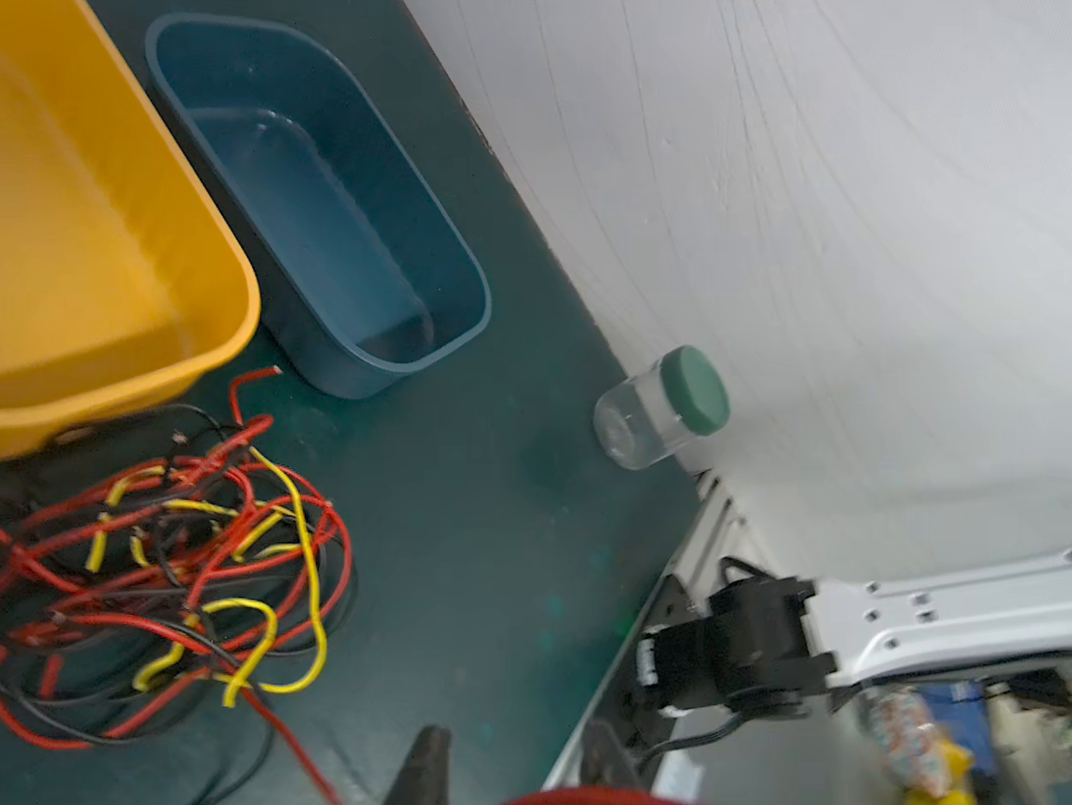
1. Which way in the image, up or down, should the robot move the jar to put it at the blue tub at (369, 273)?
Up
2. which way must the blue tub at (369, 273) travel sideways to end up centred in the photo?
Right
3. Taking the blue tub at (369, 273) as reference, does the jar lie to the right or left of it in the picture?
Right
4. Would the jar be too wide to fit between fingers spread 0.1 metres apart? (Y/N)
N
